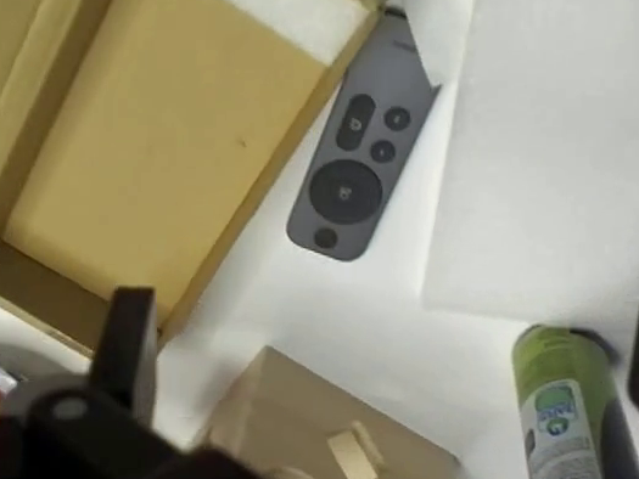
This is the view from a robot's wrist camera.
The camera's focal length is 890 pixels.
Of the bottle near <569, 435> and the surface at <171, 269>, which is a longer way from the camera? the surface at <171, 269>
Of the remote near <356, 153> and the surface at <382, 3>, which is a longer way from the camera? the remote near <356, 153>
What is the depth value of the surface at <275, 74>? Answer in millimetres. 453 millimetres
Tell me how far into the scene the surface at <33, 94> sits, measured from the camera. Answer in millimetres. 428 millimetres
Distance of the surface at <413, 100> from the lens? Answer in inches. 17.8 inches
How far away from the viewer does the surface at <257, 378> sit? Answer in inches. 20.3 inches
